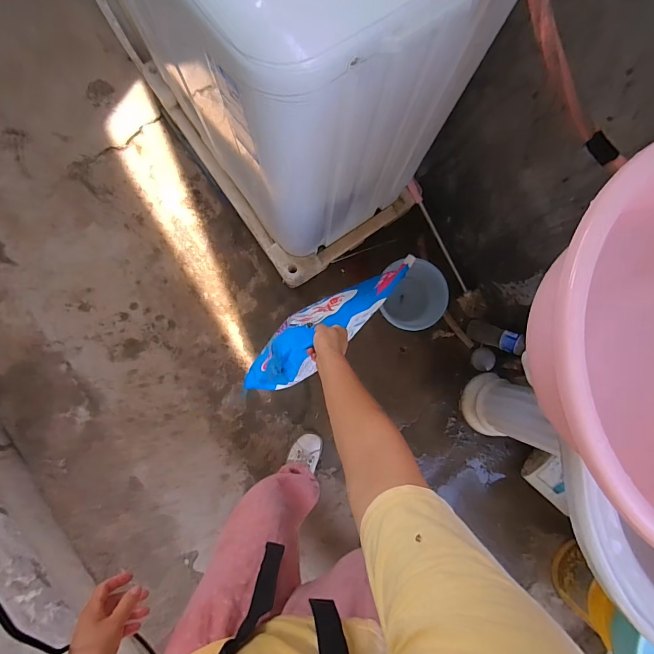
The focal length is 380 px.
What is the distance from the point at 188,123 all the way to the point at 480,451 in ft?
4.385

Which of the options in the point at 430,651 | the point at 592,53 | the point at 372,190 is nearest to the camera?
the point at 430,651

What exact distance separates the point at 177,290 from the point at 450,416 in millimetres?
950

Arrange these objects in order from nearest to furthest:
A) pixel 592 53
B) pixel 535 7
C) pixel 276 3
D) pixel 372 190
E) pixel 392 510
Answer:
pixel 392 510 < pixel 276 3 < pixel 535 7 < pixel 592 53 < pixel 372 190

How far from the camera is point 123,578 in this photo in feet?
1.703

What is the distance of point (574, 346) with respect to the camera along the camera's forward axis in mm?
310

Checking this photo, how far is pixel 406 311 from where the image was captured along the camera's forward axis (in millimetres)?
1221

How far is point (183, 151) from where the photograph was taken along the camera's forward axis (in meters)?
1.234

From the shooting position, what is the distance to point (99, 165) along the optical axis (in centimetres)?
121.6

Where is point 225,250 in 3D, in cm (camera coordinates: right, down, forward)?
(-32.4, -24.4, 122.3)

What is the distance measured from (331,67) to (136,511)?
122.1 centimetres

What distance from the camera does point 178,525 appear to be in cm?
113.6

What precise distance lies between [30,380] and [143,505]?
19.86 inches

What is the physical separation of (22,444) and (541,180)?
5.039 feet

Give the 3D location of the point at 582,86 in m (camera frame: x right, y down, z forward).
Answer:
(0.385, -0.363, 0.581)

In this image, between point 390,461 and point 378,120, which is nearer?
point 390,461

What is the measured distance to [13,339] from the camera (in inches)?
45.03

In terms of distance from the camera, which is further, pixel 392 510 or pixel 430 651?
pixel 392 510

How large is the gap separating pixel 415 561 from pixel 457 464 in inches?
41.54

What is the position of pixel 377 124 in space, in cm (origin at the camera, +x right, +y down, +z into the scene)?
(8.1, -32.5, 61.8)

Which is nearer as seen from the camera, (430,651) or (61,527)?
(430,651)

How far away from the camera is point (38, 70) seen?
131.7 centimetres

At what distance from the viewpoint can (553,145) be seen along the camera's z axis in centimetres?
68.5
